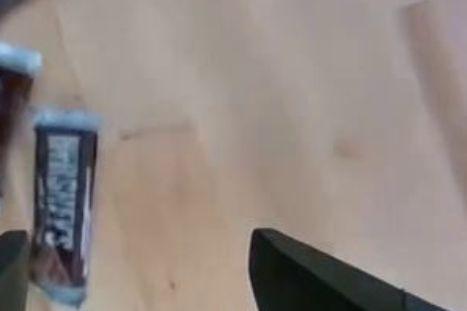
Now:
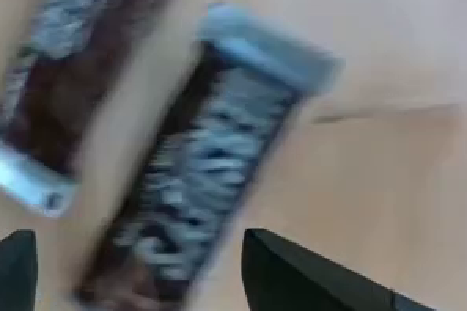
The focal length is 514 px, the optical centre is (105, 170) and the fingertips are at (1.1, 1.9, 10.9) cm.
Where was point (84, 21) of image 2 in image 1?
out of view
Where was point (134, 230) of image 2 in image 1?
[42, 230]
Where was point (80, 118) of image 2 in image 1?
out of view
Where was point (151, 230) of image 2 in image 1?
[49, 228]
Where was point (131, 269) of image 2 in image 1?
[48, 251]
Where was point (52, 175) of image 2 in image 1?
out of view
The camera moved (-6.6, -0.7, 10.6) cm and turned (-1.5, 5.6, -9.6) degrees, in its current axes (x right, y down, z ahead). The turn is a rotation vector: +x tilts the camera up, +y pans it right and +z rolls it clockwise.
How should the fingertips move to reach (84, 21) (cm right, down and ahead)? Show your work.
Match in image 1: out of view, so can't triangulate
Depth by eye ≈ 12.5 cm
Right of the camera = (x - centre x) · depth / focal length = (84 - 105) · 12.5 / 514 = -0.5 cm
Down from the camera = (y - centre y) · depth / focal length = (21 - 170) · 12.5 / 514 = -3.6 cm
From the fingertips = (right, down, depth) - fingertips = (-0.5, -3.6, 12.5) - (1.1, 1.9, 10.9) = (-1.6, -5.5, 1.6) cm
If I closed now, would that point be between the fingertips? no
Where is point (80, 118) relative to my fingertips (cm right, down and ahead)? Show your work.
Match in image 1: out of view, so can't triangulate
Depth by eye ≈ 12.8 cm
Right of the camera = (x - centre x) · depth / focal length = (80 - 105) · 12.8 / 514 = -0.6 cm
Down from the camera = (y - centre y) · depth / focal length = (118 - 170) · 12.8 / 514 = -1.3 cm
From the fingertips = (right, down, depth) - fingertips = (-0.6, -1.3, 12.8) - (1.1, 1.9, 10.9) = (-1.7, -3.2, 1.9) cm
If I closed now, would that point be between the fingertips? no
